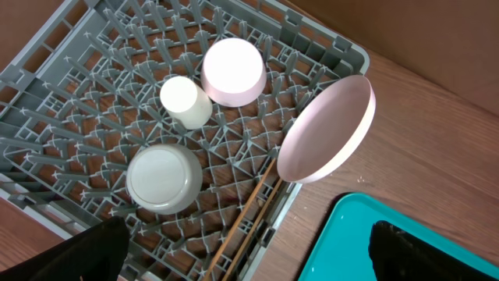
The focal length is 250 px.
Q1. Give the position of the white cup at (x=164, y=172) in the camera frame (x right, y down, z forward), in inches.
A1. -5.1, 1.8, 14.8

